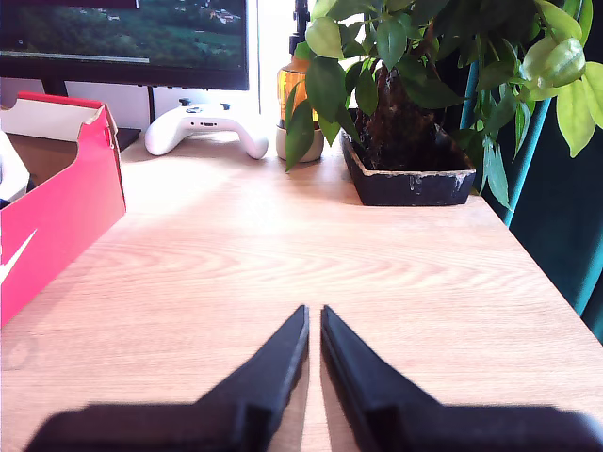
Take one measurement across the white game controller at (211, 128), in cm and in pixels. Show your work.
Actual size ≈ 14.6 cm
Endpoints: (149, 126), (263, 130)
Size in the image = sqrt((263 - 149)^2 + (130 - 126)^2) = 114 px
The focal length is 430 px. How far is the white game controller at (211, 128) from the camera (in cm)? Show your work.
Distance from the camera = focal length * actual size / size in the image = 430 * 14.6 / 114 = 55.1 cm
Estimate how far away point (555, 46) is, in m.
0.349
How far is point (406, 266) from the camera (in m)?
0.376
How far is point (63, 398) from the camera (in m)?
0.253
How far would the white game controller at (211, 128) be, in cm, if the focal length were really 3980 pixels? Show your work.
Distance from the camera = focal length * actual size / size in the image = 3980 * 14.6 / 114 = 509.7 cm
